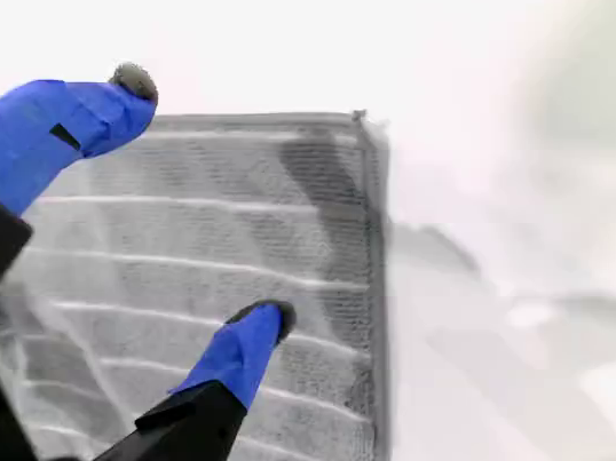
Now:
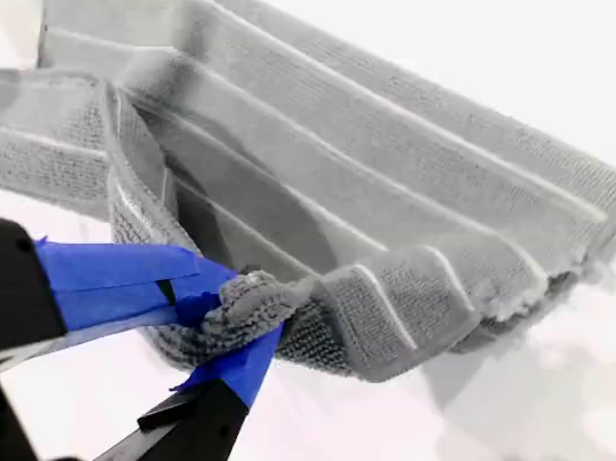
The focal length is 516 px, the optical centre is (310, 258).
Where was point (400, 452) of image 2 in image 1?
out of view
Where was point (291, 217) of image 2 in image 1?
out of view
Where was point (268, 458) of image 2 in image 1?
out of view
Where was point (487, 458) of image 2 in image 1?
out of view
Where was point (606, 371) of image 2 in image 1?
out of view
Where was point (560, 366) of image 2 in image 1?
out of view
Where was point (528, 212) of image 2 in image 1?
out of view
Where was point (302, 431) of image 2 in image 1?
out of view
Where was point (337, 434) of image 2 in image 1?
out of view
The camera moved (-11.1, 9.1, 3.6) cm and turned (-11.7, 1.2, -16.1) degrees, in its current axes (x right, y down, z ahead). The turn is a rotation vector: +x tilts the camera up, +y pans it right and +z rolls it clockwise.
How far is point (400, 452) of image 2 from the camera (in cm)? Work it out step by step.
Same point in image 1: out of view, so can't triangulate
Depth ≈ 22.0 cm
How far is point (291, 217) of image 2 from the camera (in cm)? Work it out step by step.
Same point in image 1: out of view, so can't triangulate
Depth ≈ 21.8 cm
